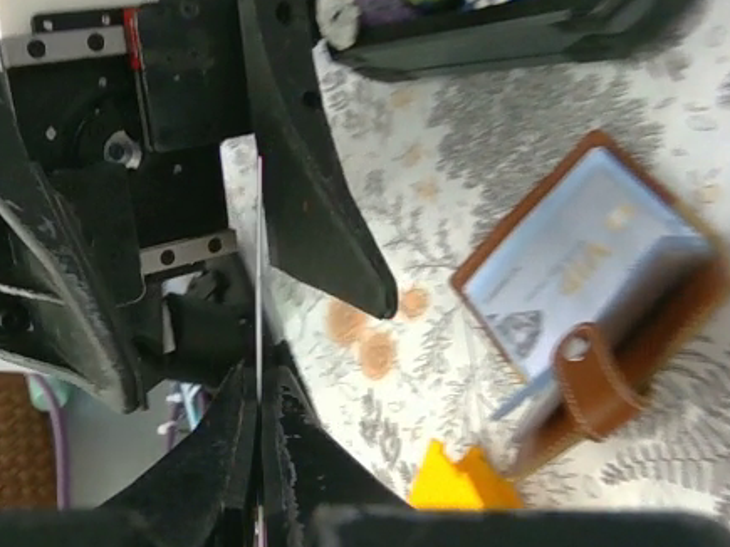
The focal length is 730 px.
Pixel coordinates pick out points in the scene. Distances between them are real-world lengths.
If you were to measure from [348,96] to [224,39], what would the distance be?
273 millimetres

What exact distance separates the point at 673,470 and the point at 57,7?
0.280 meters

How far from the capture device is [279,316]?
0.517m

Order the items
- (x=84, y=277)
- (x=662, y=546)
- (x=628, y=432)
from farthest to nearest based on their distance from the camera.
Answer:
(x=628, y=432) > (x=84, y=277) > (x=662, y=546)

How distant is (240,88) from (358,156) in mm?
237

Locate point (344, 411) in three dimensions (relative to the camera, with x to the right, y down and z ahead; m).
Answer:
(-0.014, 0.084, 0.442)

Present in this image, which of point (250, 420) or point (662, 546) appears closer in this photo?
point (662, 546)

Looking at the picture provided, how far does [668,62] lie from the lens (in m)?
0.342

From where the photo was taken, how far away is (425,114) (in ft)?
1.492

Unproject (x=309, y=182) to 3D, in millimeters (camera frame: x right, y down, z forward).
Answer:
(-19, -29, 235)

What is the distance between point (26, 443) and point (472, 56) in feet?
1.946

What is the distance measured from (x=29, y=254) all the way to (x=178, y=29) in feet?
0.305

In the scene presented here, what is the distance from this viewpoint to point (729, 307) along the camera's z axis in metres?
0.298

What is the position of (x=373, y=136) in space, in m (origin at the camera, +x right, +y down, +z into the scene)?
(0.004, -0.090, 0.487)

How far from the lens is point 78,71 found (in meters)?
0.226

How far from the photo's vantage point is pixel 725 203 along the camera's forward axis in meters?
0.309

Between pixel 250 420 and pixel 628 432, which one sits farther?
pixel 628 432

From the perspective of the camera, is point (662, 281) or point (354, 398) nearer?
point (662, 281)

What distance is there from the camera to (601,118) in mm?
361

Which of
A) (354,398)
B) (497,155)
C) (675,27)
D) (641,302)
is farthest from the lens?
(354,398)

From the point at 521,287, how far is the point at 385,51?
0.156 metres

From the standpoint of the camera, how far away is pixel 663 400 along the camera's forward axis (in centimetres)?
30.6

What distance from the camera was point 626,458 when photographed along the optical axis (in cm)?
31.1
